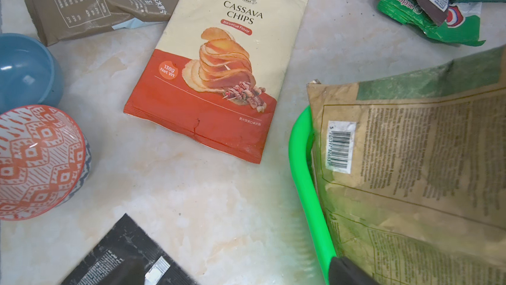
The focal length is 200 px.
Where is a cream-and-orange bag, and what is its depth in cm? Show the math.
Location: (208, 87)
Endpoints: (164, 30), (283, 78)
Size in the image = √((283 − 164)² + (78 − 30)²) = 128 px
True size ≈ 18.7 cm
Distance from the camera = focal length × true size ÷ size in the image = 200 × 18.7 ÷ 128 = 29.2 cm
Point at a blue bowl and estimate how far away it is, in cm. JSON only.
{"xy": [6, 74], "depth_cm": 26.4}
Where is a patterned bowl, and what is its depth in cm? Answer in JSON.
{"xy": [28, 157], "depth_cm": 23.6}
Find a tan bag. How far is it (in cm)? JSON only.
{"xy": [412, 149], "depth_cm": 15.3}
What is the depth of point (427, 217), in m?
0.14
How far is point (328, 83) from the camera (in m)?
0.32
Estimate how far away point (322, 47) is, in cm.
32.9
